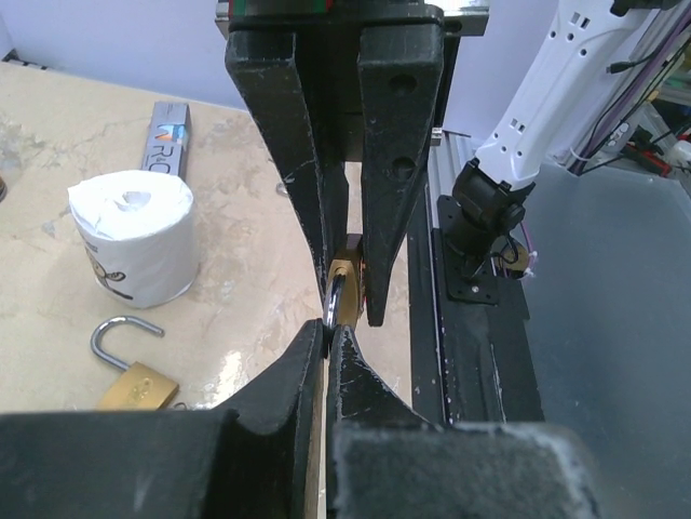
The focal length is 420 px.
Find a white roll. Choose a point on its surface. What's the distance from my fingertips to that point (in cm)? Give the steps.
Where the fingertips would meet: pixel (329, 332), depth ≈ 14.8 cm
White roll: pixel (133, 240), depth ≈ 38.7 cm
Forward = object depth − fingertip depth = 38.7 − 14.8 = 23.9 cm
Right of the fingertips ≈ -19.5 cm
Down from the fingertips ≈ -4.5 cm
Straight-line distance = √(forward² + right² + down²) = √(23.9² + (-19.5)² + (-4.5)²) = 31.2 cm
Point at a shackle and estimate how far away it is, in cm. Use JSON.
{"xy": [333, 308], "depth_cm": 14.7}
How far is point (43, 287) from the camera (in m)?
0.455
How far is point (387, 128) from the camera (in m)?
0.131
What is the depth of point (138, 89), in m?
0.713
